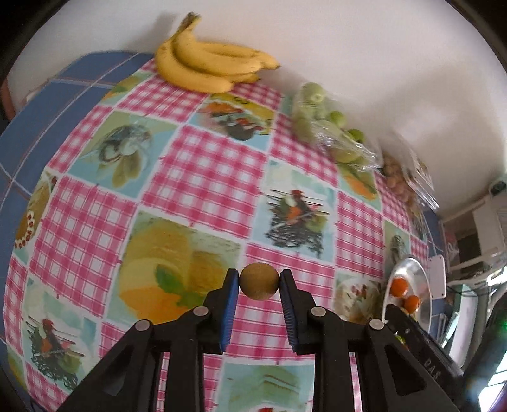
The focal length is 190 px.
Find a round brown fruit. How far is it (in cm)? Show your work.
Position in the image: (259, 279)
Endpoints: (259, 262), (259, 300)
Size in pixels = 300 - 262 = 38 px
Real size ~ 2.4 cm
Distance = focal length * real size / size in pixels = 190 * 2.4 / 38 = 12.0 cm
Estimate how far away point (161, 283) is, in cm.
16.2
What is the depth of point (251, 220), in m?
0.218
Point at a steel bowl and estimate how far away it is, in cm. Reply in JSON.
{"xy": [409, 268], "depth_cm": 29.0}
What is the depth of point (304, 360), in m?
0.182
